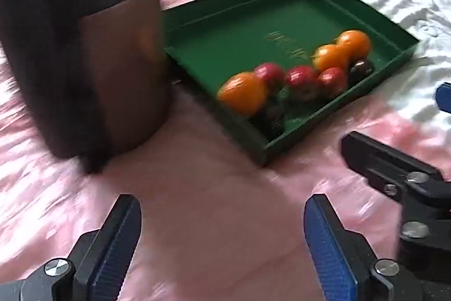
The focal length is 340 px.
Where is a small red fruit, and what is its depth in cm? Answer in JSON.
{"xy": [300, 80], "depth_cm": 32.9}
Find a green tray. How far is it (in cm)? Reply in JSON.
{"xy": [218, 35], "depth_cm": 41.0}
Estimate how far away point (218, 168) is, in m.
0.276
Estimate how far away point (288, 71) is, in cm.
37.1
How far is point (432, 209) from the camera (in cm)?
9.3
